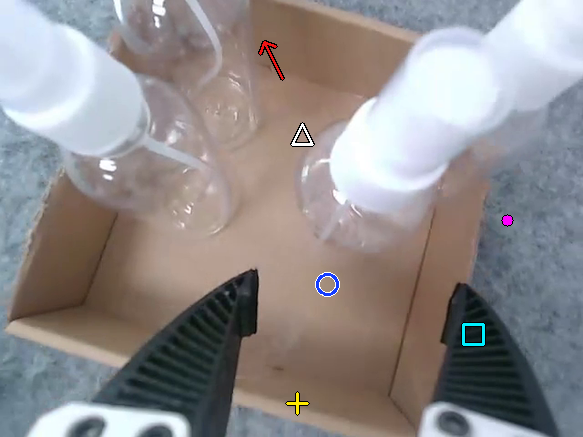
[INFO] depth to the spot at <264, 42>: 8.0 inches
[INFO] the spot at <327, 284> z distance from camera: 8.2 inches
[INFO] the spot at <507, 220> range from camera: 8.6 inches
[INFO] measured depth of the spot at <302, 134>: 8.7 inches
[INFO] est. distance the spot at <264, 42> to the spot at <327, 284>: 4.9 inches
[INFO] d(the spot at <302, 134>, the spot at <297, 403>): 5.3 inches
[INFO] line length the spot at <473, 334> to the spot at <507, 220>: 5.5 inches
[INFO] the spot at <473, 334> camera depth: 4.0 inches
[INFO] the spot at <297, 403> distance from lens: 5.8 inches
